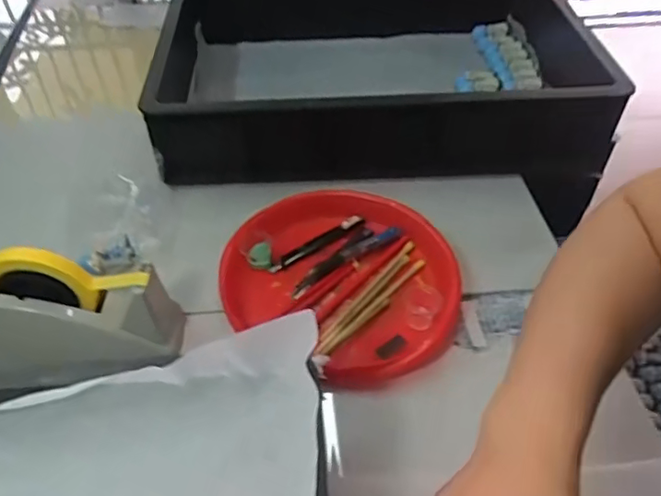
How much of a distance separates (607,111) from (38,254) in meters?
0.67

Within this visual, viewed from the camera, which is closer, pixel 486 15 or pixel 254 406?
pixel 254 406

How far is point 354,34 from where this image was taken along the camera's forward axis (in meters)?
1.08

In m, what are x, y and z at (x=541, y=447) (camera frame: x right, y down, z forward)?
(0.101, 0.096, 0.279)

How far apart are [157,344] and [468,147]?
46.5 centimetres

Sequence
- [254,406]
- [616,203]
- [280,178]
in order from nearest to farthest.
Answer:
[616,203] < [254,406] < [280,178]

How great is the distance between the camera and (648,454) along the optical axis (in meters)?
0.51

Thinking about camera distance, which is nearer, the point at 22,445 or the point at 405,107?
the point at 22,445

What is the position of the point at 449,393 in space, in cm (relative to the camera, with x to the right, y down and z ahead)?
(11.4, 14.0, 55.4)

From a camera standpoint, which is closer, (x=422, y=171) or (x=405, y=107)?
(x=405, y=107)

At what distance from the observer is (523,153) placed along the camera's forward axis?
0.77 metres

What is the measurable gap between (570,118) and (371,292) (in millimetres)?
344

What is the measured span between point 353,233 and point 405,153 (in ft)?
0.48

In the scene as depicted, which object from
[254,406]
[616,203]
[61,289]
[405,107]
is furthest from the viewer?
[405,107]

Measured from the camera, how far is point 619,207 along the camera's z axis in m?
0.37

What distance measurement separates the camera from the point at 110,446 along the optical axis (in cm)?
40.7

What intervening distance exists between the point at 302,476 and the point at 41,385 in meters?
0.21

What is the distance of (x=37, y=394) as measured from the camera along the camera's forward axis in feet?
1.34

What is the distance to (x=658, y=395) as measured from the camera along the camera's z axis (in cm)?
84.0

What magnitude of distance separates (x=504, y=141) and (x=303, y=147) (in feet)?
0.86

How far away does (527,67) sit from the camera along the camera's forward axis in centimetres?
94.2

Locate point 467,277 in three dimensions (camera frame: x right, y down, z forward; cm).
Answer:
(17.0, 3.7, 71.5)

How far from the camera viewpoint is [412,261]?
666mm
